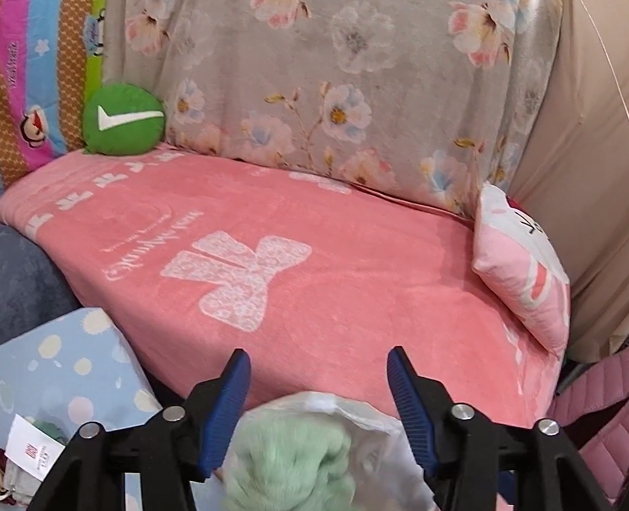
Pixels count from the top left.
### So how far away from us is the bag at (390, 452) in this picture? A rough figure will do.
Approximately 0.36 m.

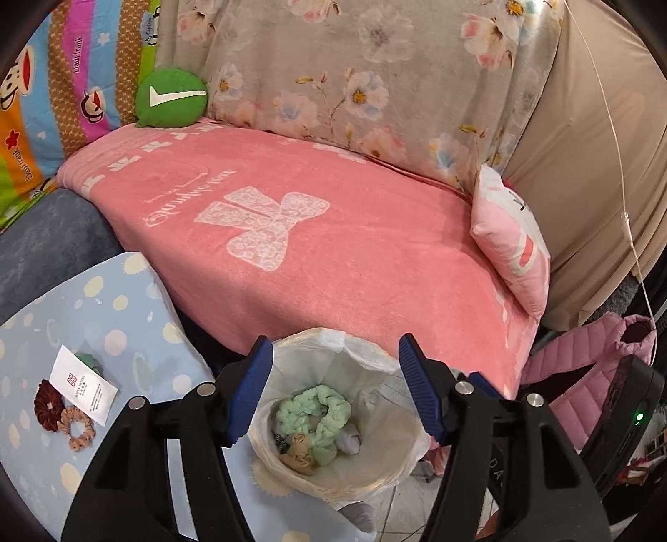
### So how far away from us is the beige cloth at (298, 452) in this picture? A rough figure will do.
Approximately 0.37 m.

